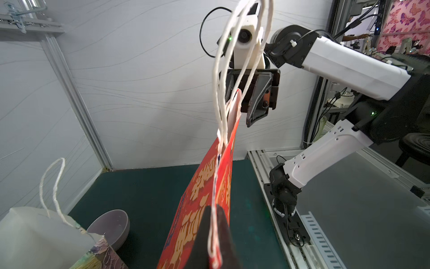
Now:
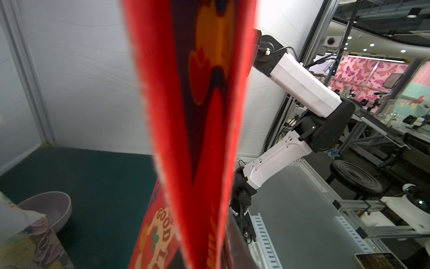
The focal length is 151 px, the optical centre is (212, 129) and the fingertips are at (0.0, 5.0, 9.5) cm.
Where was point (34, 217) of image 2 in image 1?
[97, 238]
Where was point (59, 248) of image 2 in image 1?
[120, 263]
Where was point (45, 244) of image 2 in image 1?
[108, 260]
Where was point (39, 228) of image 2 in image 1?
[101, 248]
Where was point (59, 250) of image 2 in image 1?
[120, 264]
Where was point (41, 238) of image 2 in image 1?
[104, 255]
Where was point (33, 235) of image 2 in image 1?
[98, 253]
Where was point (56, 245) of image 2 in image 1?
[117, 260]
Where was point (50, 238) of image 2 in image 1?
[111, 255]
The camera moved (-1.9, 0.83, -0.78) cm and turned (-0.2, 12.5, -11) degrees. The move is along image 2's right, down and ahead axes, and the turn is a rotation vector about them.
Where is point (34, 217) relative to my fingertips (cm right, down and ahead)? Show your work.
In image 1: (97, 238)
Lens distortion: small
Without the rotation = (97, 238) rotated by (0.2, -12.5, 11) degrees = (8, 231)
Parallax in x = 8 − 34 = -26 px
Pixels from centre = 8 − 212 = -204 px
Depth = (focal length × move right − pixels from centre × move ahead) / parallax = (151 × (-1.9) − (-204) × (-0.78)) / (-26) = (-286.9 − 159.12) / (-26) = -446.02 / (-26) = 17.2 cm
Right of the camera ≈ -20.4 cm
Down from the camera ≈ 9.5 cm
From the fingertips = (right, down, depth) − fingertips = (-20.4, 9.5, 17.2) − (0.0, 5.0, 9.5) = (-20.4, 4.5, 7.7) cm
Between the fingers? no
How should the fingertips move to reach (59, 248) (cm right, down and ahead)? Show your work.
In image 1: (120, 263)
Lens distortion: small, but non-square pixels can throw off triangulation
Depth by eye ≈ 20.3 cm
Right of the camera ≈ -20.7 cm
Down from the camera ≈ 15.1 cm
From the fingertips = (right, down, depth) − fingertips = (-20.7, 15.1, 20.3) − (0.0, 5.0, 9.5) = (-20.7, 10.1, 10.8) cm
Between the fingers? no
